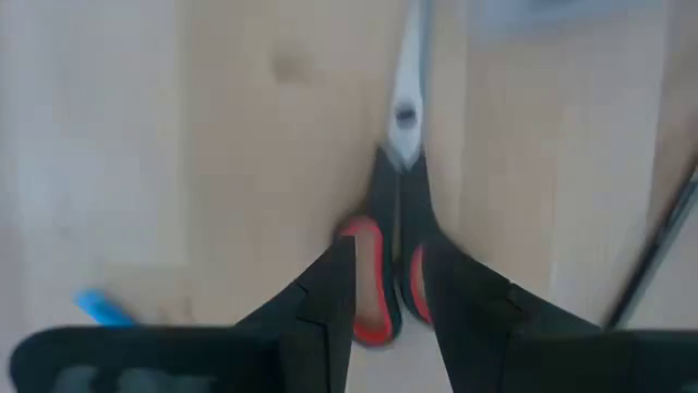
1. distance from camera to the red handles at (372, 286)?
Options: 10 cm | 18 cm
18 cm
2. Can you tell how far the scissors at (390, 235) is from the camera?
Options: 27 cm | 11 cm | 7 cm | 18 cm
18 cm
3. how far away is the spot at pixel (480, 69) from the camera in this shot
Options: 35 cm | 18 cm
18 cm
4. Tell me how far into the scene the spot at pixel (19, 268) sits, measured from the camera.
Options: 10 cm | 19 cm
19 cm
